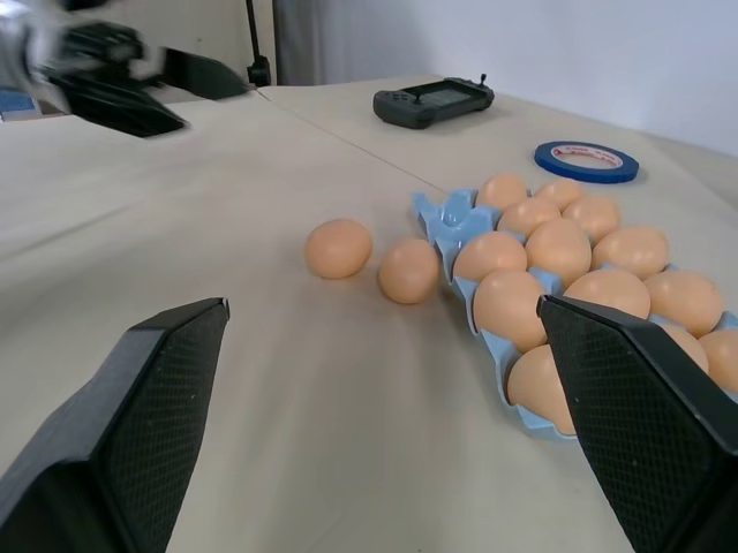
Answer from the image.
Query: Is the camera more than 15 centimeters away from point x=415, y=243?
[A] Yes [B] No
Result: [A]
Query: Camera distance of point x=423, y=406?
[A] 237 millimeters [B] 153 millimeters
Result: [A]
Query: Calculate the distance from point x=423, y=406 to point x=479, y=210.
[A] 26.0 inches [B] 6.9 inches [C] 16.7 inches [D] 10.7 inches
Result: [B]
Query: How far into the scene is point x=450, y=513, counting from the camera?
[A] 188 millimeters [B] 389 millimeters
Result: [A]
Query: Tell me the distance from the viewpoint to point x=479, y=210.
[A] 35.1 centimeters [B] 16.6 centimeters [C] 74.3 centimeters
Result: [A]
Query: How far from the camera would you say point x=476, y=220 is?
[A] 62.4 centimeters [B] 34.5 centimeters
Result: [B]
